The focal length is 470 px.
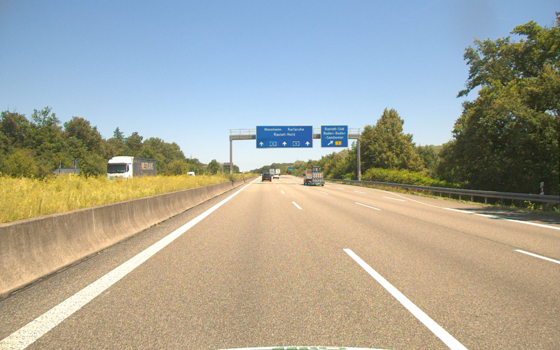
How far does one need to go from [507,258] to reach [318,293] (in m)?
4.70

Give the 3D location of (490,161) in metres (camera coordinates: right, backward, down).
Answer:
(15.46, -35.35, -0.74)

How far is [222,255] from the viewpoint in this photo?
8.79 m

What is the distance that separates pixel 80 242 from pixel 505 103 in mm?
32608

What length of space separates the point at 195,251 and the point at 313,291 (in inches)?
147

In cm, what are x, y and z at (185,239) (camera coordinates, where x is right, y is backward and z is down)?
(-233, -1108, 150)

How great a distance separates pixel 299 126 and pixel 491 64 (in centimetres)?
3922

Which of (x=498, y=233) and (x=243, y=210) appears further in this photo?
(x=243, y=210)

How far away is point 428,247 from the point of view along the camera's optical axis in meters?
10.3

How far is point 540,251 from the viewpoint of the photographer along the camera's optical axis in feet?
32.2

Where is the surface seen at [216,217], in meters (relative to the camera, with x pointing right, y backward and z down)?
(-2.41, -16.65, 1.54)

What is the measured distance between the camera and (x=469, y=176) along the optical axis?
42039 millimetres

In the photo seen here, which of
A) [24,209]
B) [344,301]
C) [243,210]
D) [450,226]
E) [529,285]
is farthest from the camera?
[243,210]

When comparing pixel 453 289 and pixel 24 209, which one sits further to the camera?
pixel 24 209

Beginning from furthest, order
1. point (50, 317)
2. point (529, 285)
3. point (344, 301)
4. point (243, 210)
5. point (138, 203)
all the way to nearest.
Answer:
point (243, 210) → point (138, 203) → point (529, 285) → point (344, 301) → point (50, 317)

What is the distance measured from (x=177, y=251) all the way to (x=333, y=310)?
15.5 feet

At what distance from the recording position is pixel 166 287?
20.9 ft

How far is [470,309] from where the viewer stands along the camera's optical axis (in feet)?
18.1

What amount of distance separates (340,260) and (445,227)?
6.86m

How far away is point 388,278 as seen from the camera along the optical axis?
708 centimetres

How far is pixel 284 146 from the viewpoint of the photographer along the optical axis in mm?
76543

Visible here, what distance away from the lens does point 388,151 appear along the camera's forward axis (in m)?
79.6
